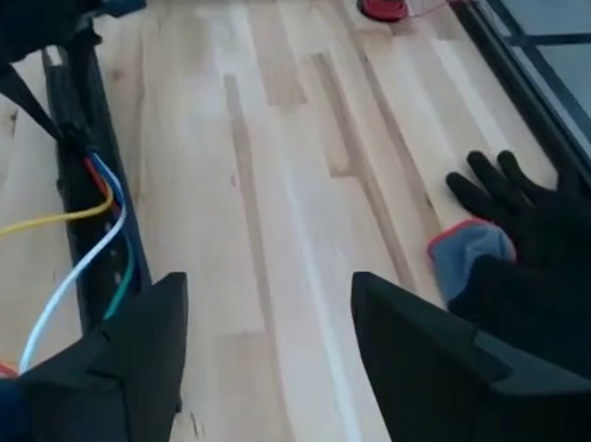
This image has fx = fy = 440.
Input: Which way is the glove near (x=565, y=256) from the fingertips, left or right, and how far?
(A) 257 millimetres to the left
(B) 257 millimetres to the right
Output: B
Input: How far in front of the tool tip does the glove near (x=565, y=256) sit along the approach axis, ignoring sideways offset?
(A) 51 millimetres
(B) 226 millimetres
(C) 107 millimetres
(D) 24 millimetres
Output: B
